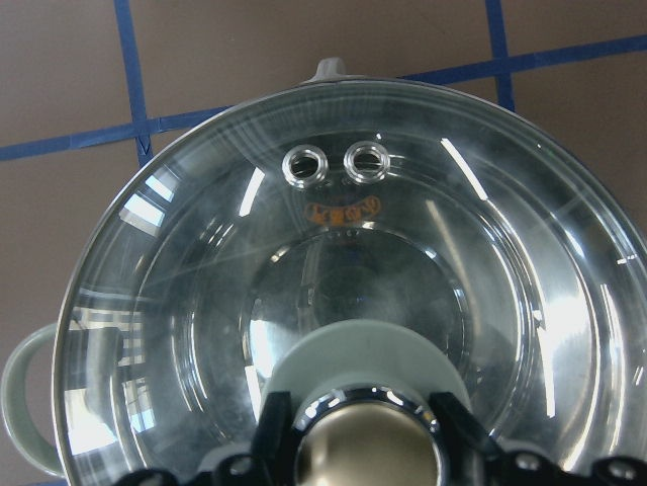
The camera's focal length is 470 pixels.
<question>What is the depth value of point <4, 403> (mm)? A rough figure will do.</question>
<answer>201</answer>
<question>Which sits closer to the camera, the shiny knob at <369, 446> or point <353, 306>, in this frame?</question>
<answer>shiny knob at <369, 446></answer>
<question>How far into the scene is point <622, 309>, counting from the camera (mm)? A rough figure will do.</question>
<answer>185</answer>
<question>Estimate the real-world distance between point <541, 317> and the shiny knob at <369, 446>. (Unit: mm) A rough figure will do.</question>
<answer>125</answer>
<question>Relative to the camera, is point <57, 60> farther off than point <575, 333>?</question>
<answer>yes</answer>
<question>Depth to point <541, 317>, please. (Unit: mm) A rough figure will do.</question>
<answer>214</answer>
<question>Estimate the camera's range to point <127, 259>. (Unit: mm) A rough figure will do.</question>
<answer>195</answer>
